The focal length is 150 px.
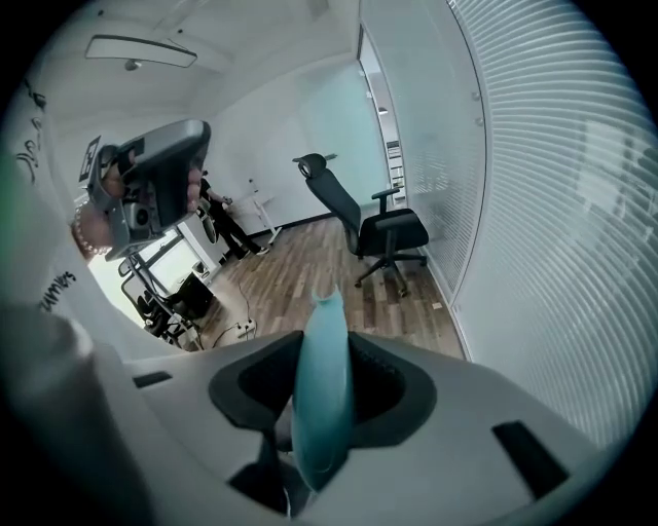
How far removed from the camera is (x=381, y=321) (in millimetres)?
1055

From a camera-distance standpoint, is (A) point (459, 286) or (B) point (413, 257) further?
(B) point (413, 257)

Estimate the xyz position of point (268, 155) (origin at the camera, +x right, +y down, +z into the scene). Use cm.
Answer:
(-101.6, -177.4, 228.5)

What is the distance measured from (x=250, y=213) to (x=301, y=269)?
4.662 ft

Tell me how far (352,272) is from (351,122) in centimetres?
220.9

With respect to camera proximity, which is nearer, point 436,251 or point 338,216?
point 338,216

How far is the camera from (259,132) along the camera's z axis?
2032 mm

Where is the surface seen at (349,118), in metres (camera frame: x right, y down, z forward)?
(0.320, -2.085, 1.825)

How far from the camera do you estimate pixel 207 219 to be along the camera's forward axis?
2.04m

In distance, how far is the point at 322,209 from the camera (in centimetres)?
284.3

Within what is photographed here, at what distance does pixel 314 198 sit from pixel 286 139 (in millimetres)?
1132

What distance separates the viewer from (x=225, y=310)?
65.91 inches

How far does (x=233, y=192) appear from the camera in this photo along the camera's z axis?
274.4 centimetres

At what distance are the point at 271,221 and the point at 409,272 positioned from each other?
9.172 feet

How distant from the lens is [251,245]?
8.607ft

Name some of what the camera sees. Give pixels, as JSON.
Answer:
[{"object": "black office chair", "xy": [374, 228]}]

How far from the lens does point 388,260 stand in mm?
1258
